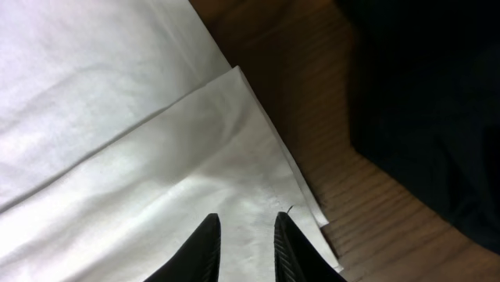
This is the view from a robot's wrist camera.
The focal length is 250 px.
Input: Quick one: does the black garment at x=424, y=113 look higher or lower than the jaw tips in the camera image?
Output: higher
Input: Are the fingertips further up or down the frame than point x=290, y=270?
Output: up
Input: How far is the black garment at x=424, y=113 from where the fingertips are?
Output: 91 mm
